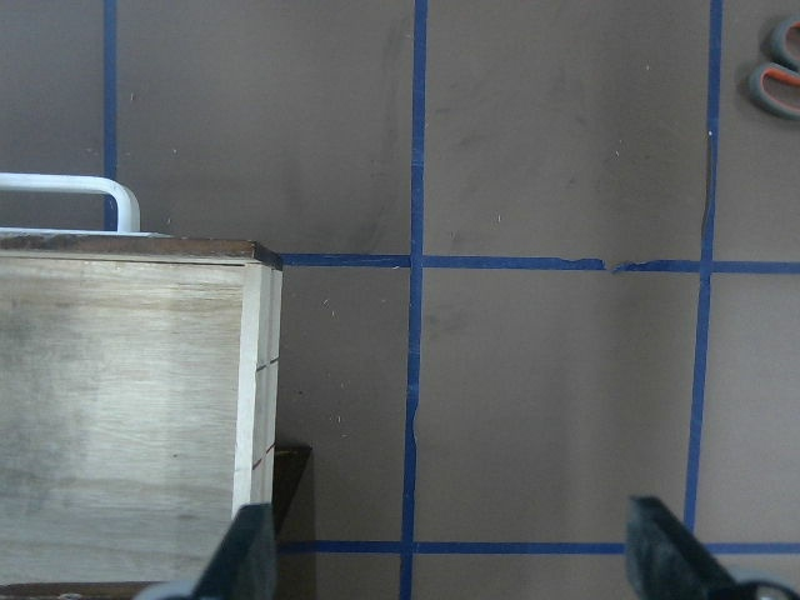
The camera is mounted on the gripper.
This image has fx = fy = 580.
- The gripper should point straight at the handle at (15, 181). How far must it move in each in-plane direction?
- I'd say 22.4 centimetres left and 10.7 centimetres up.
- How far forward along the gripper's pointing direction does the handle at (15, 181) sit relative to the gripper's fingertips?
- About 16.3 centimetres, forward only.
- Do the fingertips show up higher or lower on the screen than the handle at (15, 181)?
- In the photo, the fingertips appear lower than the handle at (15, 181).
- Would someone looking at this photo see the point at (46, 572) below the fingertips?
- Yes.
